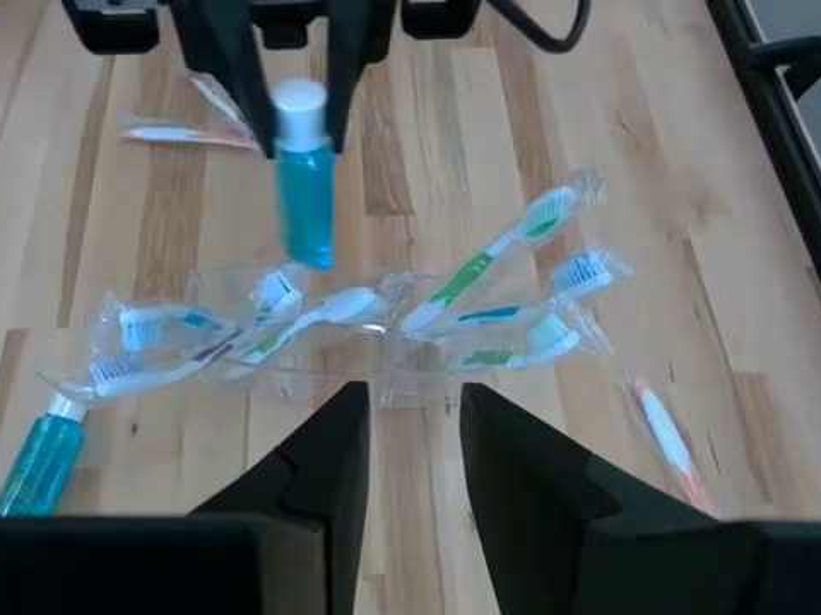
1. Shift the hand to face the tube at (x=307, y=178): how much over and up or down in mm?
left by 34 / up by 26
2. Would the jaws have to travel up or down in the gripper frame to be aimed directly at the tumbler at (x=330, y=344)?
down
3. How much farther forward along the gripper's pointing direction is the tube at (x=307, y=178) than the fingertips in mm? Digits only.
138
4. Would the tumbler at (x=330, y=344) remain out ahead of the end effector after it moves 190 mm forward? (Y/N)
Y
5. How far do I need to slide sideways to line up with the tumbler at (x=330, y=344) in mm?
left by 34
